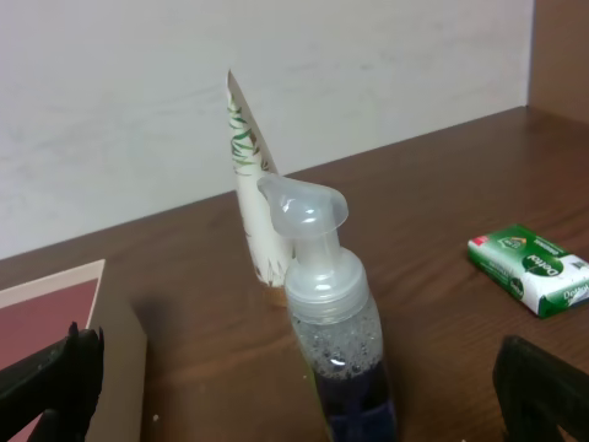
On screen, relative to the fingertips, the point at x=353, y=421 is lower.
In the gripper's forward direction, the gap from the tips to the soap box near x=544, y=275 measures 18.4 centimeters.
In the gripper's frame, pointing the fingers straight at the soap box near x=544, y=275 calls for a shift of 18.6 centimeters right and 9.2 centimeters down.
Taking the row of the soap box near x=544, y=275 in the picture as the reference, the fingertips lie below it.
